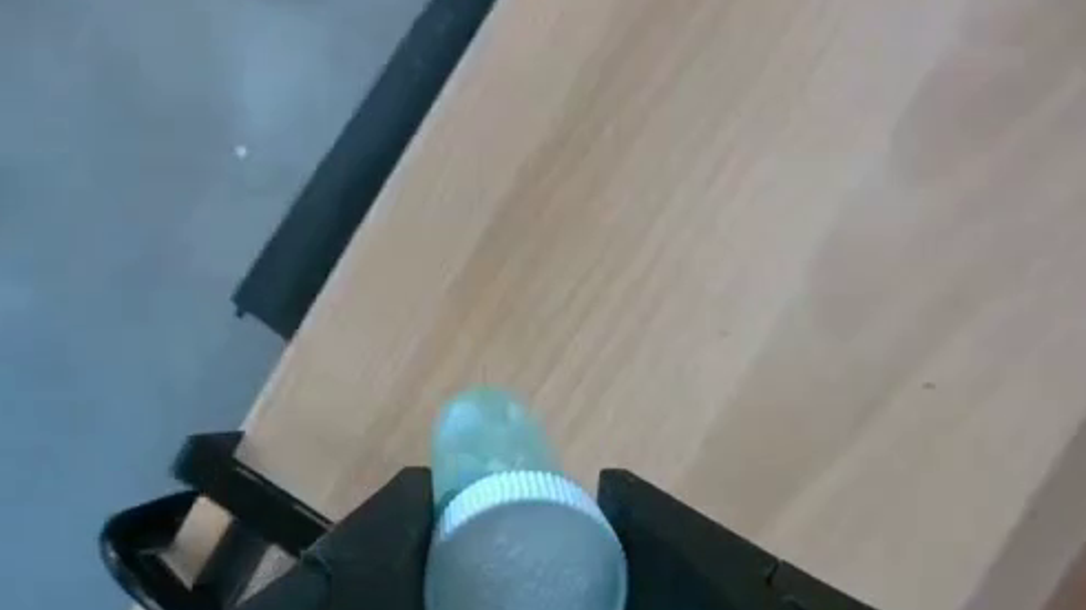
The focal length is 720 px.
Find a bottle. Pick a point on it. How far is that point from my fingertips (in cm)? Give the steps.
Where the fingertips would meet: at (528, 504), depth ~ 11.0 cm
Bottle: at (525, 575), depth ~ 8.8 cm
Ahead = object depth - fingertip depth = 8.8 - 11.0 = -2.2 cm
Right of the fingertips ~ -0.2 cm
Down from the fingertips ~ 0.5 cm
Distance = sqrt(ahead**2 + right**2 + down**2) = sqrt((-2.2)**2 + (-0.2)**2 + 0.5**2) = 2.3 cm
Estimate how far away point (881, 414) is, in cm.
18.9
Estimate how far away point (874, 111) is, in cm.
19.1
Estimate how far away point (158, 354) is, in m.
1.30
